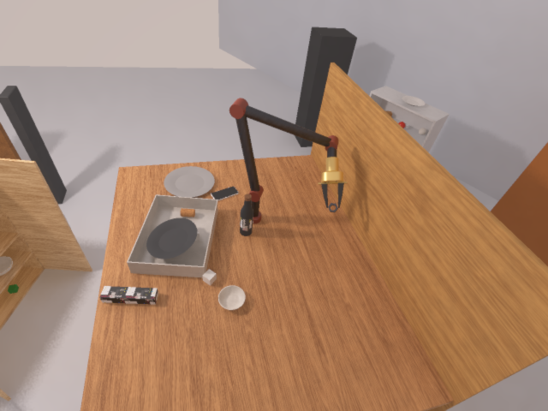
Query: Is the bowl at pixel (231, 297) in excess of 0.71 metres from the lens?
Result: yep
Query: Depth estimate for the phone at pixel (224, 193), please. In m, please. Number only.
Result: 1.65
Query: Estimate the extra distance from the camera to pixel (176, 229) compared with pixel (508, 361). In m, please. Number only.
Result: 0.53
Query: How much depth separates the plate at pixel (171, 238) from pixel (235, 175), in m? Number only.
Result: 0.45
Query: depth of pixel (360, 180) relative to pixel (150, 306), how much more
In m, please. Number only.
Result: 0.30
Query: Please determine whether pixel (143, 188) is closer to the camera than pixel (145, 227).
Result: nope
